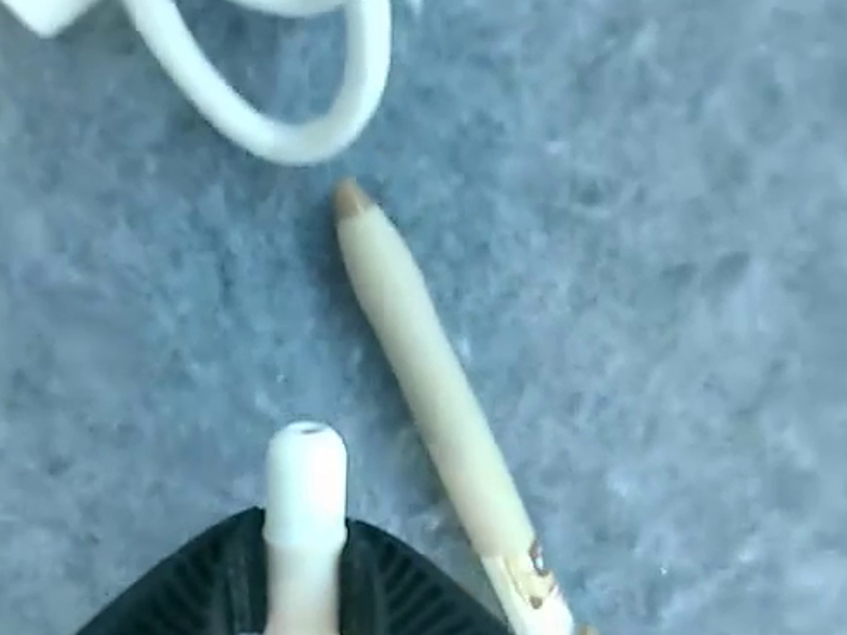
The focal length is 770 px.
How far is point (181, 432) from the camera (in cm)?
13.5
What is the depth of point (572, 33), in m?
0.120
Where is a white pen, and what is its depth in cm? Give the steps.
Pixel: (302, 477)
Edges: (268, 611), (338, 612)
Size in pixels = √((338 - 268)² + (612 - 611)²) = 70 px
True size ≈ 1.1 cm
Depth = focal length × true size / size in pixels = 770 × 1.1 / 70 = 12.1 cm
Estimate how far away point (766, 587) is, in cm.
14.1
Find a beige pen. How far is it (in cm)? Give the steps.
Pixel: (457, 441)
Edges: (453, 506), (512, 477)
Size in pixels = √((512 - 453)² + (506 - 477)²) = 66 px
True size ≈ 1.1 cm
Depth = focal length × true size / size in pixels = 770 × 1.1 / 66 = 12.8 cm
